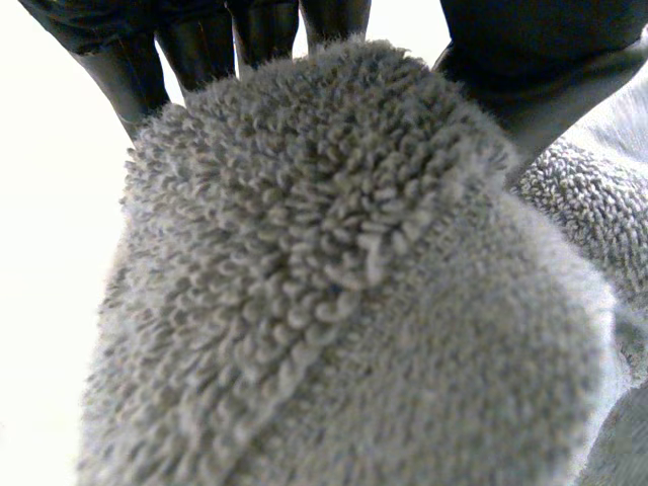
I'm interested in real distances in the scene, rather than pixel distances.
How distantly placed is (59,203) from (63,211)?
0.46 inches

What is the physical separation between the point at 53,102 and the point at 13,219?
0.538 ft

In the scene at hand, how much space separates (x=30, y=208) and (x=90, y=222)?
70mm

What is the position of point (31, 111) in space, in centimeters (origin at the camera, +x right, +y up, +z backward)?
(-38.5, 17.7, -51.7)

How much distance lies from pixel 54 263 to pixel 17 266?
0.127 ft

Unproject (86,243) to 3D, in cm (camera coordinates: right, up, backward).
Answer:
(-31.0, 0.4, -51.3)

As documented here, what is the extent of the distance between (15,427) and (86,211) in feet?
0.881

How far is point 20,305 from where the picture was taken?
48.0 centimetres

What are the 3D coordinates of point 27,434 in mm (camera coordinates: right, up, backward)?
(-348, -221, -461)

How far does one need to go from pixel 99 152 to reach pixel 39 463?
39.0 centimetres

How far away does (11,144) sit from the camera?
504 mm

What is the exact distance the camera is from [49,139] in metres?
0.519

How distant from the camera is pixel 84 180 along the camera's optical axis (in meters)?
0.523

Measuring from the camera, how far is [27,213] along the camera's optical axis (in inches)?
19.58

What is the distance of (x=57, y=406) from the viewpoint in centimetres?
47.4

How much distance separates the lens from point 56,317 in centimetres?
49.0

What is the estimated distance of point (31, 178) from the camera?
505mm

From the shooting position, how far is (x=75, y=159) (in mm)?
524
